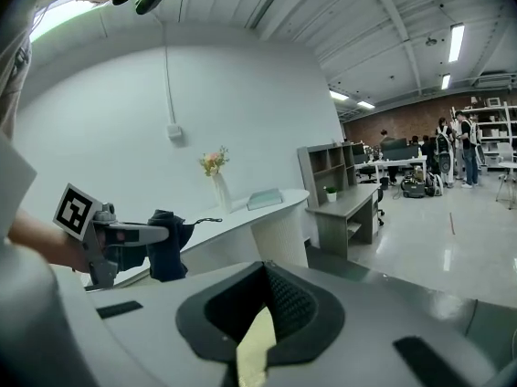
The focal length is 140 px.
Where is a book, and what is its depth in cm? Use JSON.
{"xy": [271, 196], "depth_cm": 67.3}
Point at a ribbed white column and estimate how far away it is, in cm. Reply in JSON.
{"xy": [277, 235], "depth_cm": 66.6}
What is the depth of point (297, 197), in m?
0.652
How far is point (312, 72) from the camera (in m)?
1.417
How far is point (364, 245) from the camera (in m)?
1.503
